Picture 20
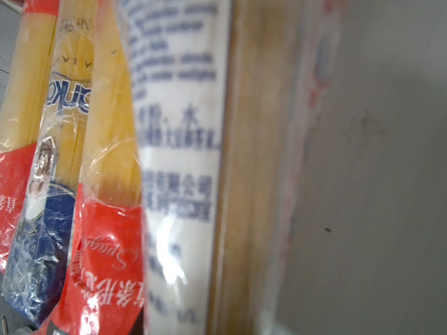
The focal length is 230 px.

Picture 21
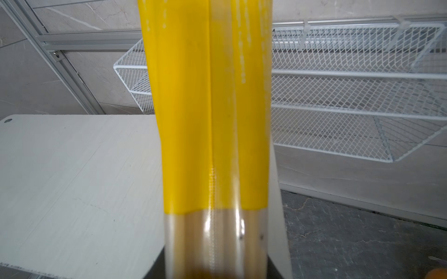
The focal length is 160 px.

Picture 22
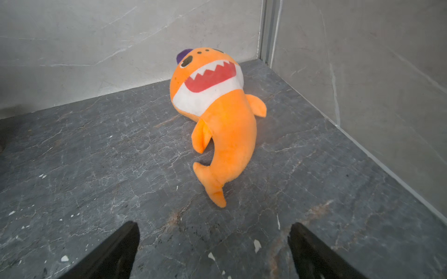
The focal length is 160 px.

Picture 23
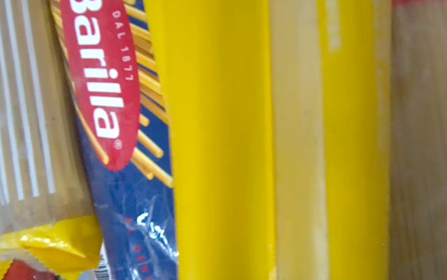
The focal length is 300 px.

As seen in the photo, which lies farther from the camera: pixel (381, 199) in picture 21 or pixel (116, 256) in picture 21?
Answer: pixel (381, 199) in picture 21
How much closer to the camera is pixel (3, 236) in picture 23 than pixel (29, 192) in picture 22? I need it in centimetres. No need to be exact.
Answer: 9
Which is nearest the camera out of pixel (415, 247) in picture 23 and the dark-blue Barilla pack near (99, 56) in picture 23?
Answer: pixel (415, 247) in picture 23
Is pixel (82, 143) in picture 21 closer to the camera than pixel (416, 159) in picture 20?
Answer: No.
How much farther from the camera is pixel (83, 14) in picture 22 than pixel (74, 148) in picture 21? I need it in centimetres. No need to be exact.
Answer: 10
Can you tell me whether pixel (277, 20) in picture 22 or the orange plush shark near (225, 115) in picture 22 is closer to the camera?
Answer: orange plush shark near (225, 115) in picture 22
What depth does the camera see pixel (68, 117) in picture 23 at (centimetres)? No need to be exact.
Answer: 15
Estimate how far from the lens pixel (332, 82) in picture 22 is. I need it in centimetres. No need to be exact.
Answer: 30
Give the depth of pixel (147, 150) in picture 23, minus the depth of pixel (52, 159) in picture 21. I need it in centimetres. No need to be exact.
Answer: -9
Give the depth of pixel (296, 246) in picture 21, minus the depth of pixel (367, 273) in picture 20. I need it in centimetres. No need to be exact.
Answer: 31
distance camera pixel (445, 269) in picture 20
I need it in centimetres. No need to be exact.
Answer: 9
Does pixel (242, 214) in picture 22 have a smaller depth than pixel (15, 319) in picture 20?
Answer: Yes.
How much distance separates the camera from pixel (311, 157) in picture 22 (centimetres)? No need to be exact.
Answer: 22
